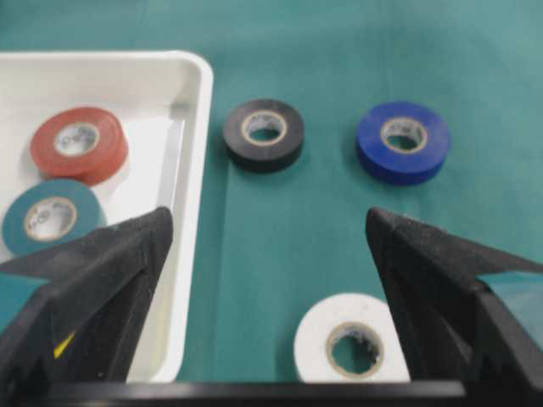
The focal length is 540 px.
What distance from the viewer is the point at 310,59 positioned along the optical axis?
20.54 inches

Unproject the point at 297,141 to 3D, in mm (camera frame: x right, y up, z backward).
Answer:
(22, 50, -443)

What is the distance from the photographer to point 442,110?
484mm

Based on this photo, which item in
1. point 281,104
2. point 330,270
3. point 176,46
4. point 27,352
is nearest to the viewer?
point 27,352

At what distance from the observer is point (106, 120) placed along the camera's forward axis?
0.450 m

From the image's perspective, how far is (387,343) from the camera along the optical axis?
34.7 cm

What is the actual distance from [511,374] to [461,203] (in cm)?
36.1

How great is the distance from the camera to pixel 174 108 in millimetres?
484

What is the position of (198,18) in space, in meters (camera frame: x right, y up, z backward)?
(-0.075, 0.190, -0.555)

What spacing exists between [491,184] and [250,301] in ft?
0.713

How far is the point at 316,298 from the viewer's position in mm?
386

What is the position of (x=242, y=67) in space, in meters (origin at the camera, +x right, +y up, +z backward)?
(-0.027, 0.130, -0.518)

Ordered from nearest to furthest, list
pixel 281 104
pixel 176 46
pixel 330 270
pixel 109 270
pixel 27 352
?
pixel 27 352, pixel 109 270, pixel 330 270, pixel 281 104, pixel 176 46

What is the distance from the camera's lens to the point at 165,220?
16.0cm

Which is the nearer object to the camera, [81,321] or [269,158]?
[81,321]

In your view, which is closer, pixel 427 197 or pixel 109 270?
pixel 109 270

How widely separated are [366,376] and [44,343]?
0.276 meters

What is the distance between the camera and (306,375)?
33.8 cm

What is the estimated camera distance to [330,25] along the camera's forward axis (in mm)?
545

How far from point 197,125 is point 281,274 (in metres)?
0.132

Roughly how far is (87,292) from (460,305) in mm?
72

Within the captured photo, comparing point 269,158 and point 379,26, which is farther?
point 379,26

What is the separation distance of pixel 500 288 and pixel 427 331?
3.8 centimetres
